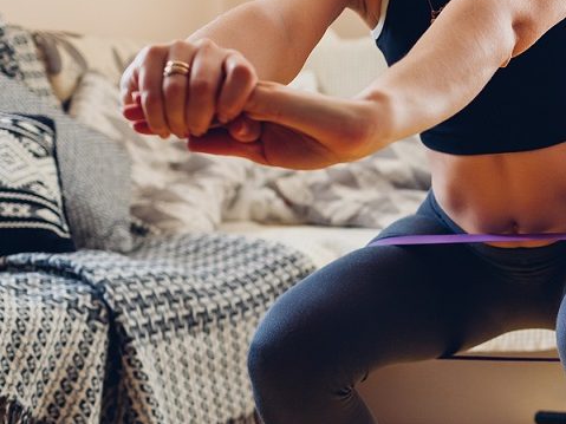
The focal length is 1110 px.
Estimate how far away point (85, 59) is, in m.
2.65
